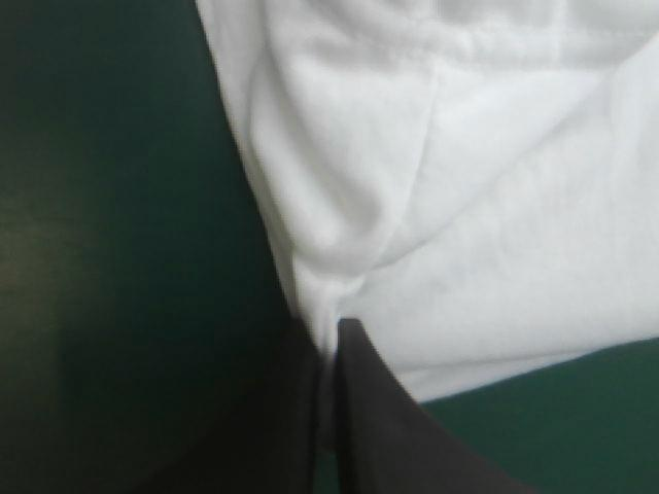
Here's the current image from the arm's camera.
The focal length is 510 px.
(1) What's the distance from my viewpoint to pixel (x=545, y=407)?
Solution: 13.3 centimeters
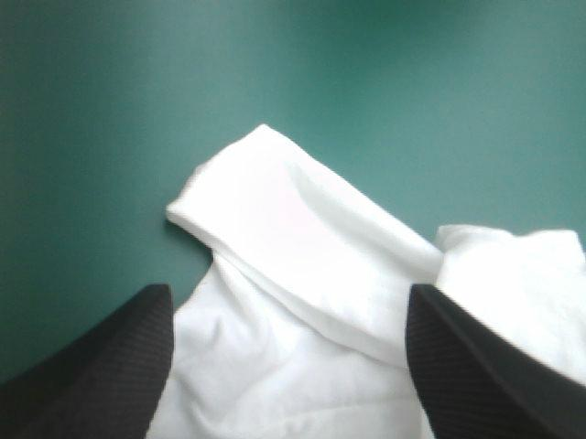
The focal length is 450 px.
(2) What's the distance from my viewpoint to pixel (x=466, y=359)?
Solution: 8.6 centimeters
